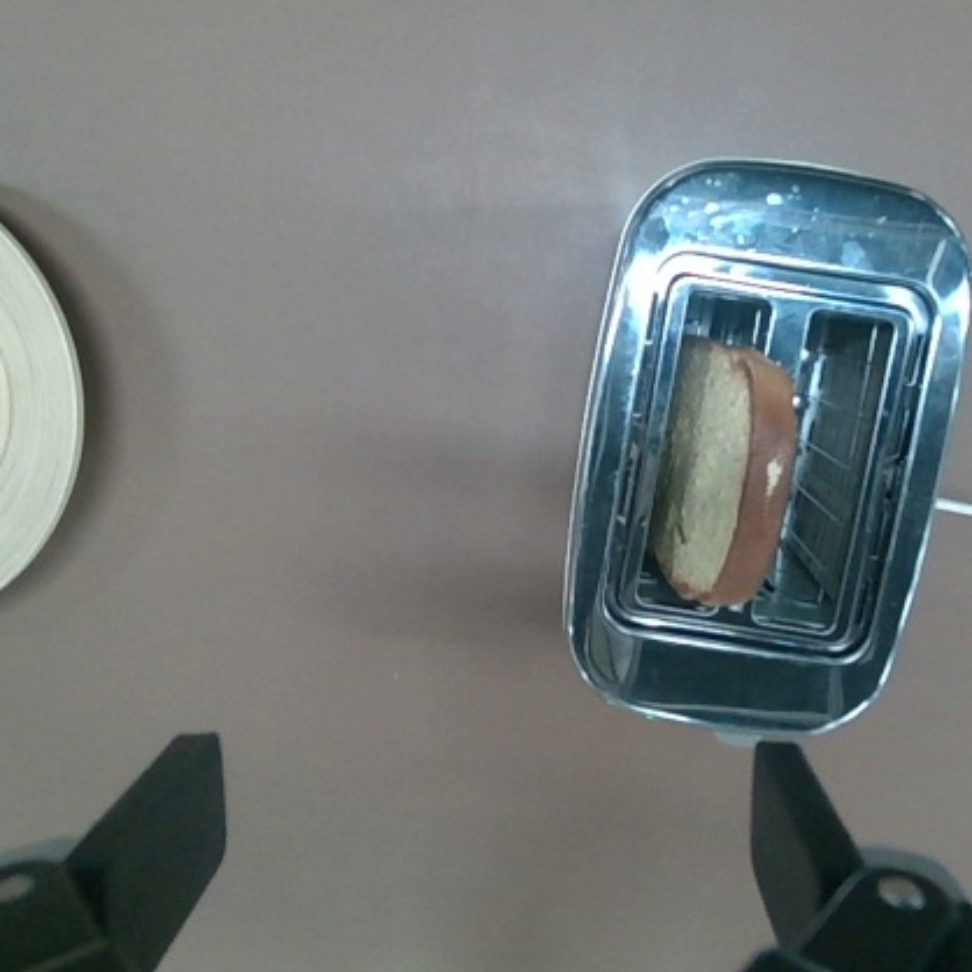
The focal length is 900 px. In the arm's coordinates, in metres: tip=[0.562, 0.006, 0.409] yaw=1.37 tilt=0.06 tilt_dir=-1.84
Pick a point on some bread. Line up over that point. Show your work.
Bread: pixel (729, 431)
Spot straight below the gripper: (572, 454)
Offset right in the picture ~ 0.069 m
Offset up in the picture ~ 0.037 m
Picture right, in the arm's axes = (cos(yaw), sin(yaw)) = (cos(1.37), sin(1.37)) = (0.199, 0.980)
Picture up, in the arm's axes = (-sin(yaw), cos(yaw)) = (-0.980, 0.199)
Move = offset right * picture right + offset up * picture up = 0.069 * (0.199, 0.980) + 0.037 * (-0.980, 0.199) = (-0.023, 0.075) m
New position = tip + move = (0.562, 0.006) + (-0.023, 0.075) = (0.539, 0.081) m
Distance to move = sqrt((-0.023)**2 + 0.075**2) = 0.078 m
Lined up to begin with (within 0.02 m)? 0.078 >= 0.02, so no
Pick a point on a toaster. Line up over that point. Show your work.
Toaster: pixel (822, 268)
Spot straight below the gripper: (572, 454)
Offset right in the picture ~ 0.110 m
Offset up in the picture ~ 0.103 m
Picture right, in the arm's axes = (cos(yaw), sin(yaw)) = (cos(1.37), sin(1.37)) = (0.199, 0.980)
Picture up, in the arm's axes = (-sin(yaw), cos(yaw)) = (-0.980, 0.199)
Move = offset right * picture right + offset up * picture up = 0.110 * (0.199, 0.980) + 0.103 * (-0.980, 0.199) = (-0.079, 0.128) m
New position = tip + move = (0.562, 0.006) + (-0.079, 0.128) = (0.483, 0.134) m
Distance to move = sqrt((-0.079)**2 + 0.128**2) = 0.150 m
Lined up to begin with (within 0.02 m)? 0.150 >= 0.02, so no
